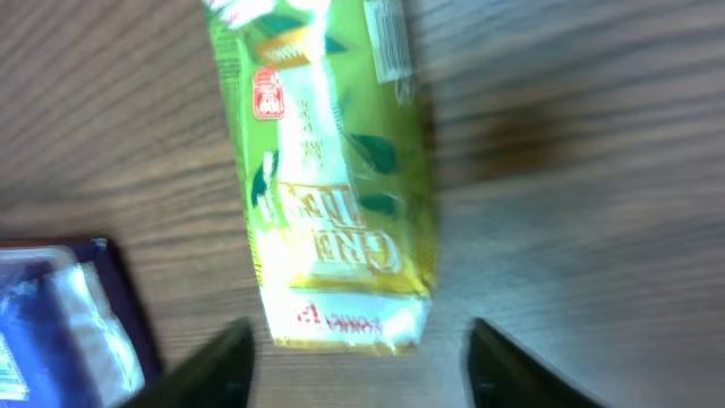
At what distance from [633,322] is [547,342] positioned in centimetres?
3.1

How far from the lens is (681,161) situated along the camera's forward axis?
11.6 cm

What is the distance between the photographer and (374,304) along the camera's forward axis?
0.115 m

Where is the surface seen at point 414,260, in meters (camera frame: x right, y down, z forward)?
(0.017, 0.018, 0.113)

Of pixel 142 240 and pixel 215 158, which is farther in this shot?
pixel 142 240

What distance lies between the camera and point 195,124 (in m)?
0.161

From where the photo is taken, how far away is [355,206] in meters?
0.107

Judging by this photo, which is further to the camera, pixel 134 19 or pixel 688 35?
pixel 134 19

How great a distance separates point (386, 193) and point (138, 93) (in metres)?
0.130

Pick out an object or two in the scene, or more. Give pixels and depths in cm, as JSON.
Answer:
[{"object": "packet", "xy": [329, 170], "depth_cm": 10.5}]

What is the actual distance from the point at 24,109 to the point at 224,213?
12.2cm

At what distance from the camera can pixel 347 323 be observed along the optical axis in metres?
0.117

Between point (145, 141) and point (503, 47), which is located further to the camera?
point (145, 141)

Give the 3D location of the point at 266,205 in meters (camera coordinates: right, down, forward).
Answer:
(-0.028, 0.001, 0.112)

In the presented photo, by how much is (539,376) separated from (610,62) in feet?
0.330

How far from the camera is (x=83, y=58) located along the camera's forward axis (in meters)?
0.167

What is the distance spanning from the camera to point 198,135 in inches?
6.39

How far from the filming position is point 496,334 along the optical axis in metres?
0.080
